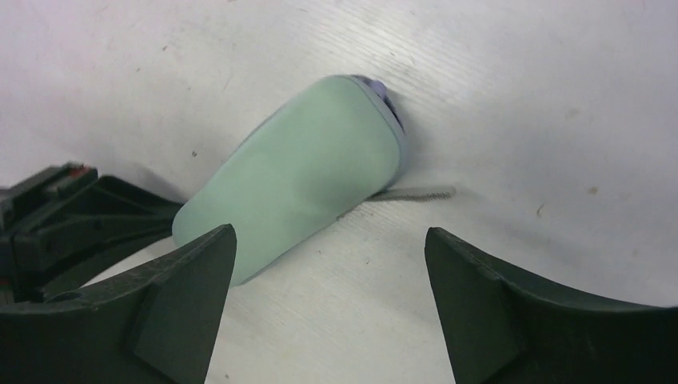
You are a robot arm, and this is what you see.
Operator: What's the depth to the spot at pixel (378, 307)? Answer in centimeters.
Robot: Approximately 26 cm.
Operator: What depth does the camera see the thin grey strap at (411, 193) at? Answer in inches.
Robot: Approximately 9 in.
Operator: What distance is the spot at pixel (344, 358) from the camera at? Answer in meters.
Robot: Approximately 0.28 m.
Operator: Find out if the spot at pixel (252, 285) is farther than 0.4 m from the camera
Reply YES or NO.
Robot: NO.
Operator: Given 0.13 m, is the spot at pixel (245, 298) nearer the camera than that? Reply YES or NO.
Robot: NO.
